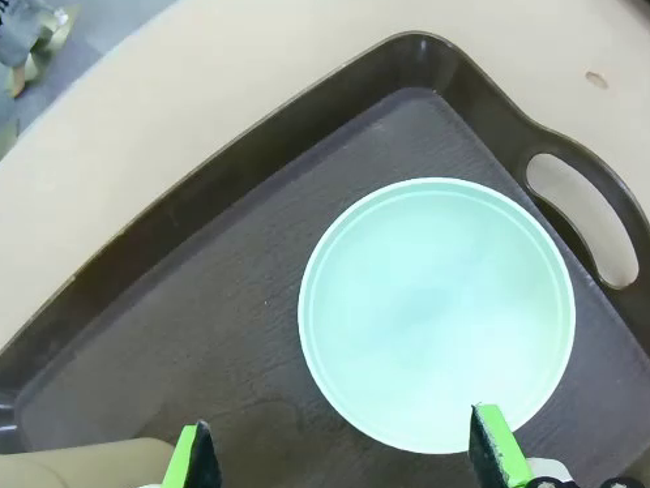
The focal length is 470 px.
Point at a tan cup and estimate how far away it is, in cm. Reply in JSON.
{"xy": [51, 487], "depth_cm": 12.1}
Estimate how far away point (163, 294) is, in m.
0.250
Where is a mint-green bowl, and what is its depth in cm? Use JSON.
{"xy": [436, 316], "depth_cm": 23.1}
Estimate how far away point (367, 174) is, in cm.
25.6
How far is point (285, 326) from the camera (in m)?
0.243
